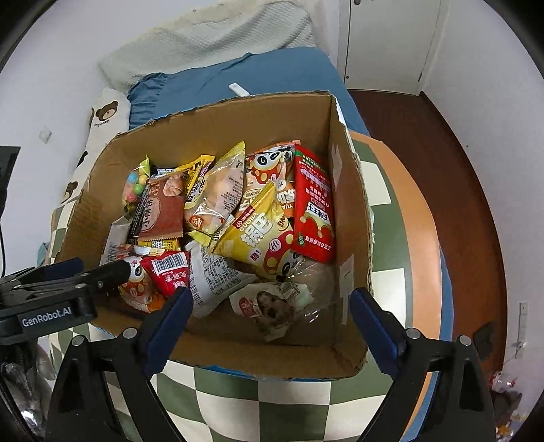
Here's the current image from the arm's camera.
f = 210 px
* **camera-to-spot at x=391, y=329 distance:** 68 mm
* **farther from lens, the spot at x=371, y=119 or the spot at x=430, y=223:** the spot at x=371, y=119
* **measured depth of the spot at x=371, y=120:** 1264 mm
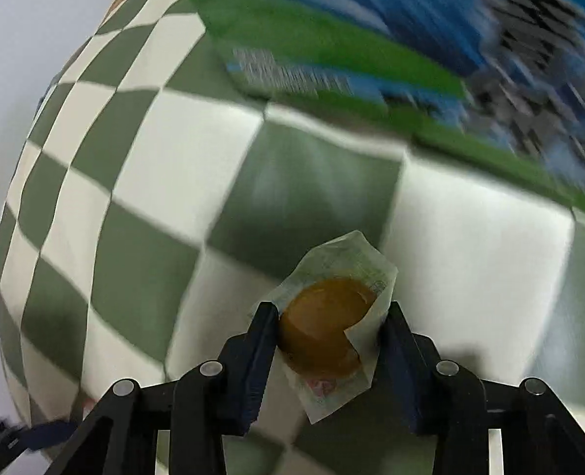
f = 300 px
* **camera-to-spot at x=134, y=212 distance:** 156 mm
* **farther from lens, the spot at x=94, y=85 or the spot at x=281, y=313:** the spot at x=94, y=85
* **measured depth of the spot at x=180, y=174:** 152 mm
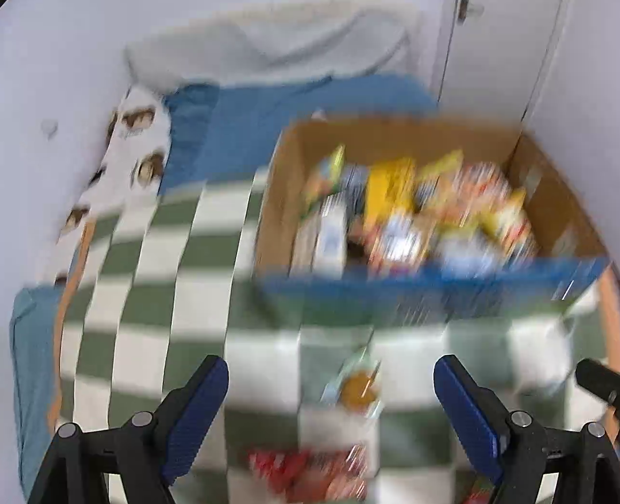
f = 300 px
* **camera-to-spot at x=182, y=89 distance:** 1294 mm
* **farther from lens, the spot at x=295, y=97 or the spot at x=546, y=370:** the spot at x=295, y=97
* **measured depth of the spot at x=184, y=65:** 1192 mm
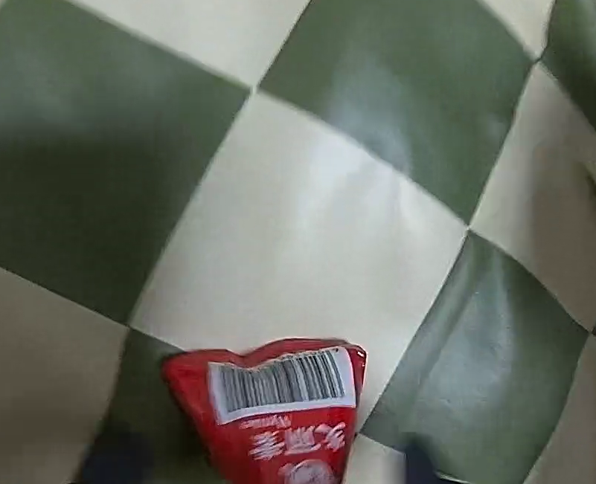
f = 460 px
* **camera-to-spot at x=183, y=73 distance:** 122 mm
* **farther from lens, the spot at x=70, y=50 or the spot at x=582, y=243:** the spot at x=582, y=243
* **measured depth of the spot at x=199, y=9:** 124 mm
